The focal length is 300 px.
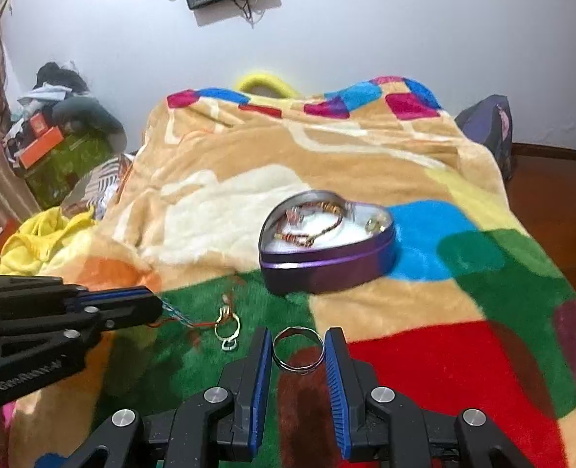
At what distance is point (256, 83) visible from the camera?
134.7 cm

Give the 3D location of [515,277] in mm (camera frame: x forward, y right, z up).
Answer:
(179, 171, -29)

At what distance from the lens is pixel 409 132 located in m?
0.562

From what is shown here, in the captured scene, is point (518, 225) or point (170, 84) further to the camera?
point (170, 84)

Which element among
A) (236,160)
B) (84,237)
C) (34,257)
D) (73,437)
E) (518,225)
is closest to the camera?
(73,437)

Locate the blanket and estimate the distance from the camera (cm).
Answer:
(473, 370), 12.8 cm

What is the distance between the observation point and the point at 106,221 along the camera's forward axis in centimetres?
40.3

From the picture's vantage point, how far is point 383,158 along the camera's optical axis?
349mm

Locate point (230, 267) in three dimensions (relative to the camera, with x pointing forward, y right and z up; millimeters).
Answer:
(241, -47, -26)

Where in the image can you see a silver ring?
(297, 348)

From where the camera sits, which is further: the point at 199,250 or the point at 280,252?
the point at 199,250

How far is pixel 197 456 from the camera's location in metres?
0.051

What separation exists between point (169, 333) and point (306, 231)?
5.10 inches

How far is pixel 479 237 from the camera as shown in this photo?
218mm

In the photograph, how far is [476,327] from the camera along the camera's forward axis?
0.489 ft

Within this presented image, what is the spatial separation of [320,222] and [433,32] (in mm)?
1383

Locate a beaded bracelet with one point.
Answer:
[311, 228]

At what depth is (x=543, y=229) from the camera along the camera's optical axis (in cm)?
91.1

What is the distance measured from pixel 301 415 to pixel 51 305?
160 mm

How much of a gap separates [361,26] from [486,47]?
61.6 cm

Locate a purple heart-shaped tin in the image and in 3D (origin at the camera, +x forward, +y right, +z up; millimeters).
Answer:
[328, 264], at (191, 26, -19)
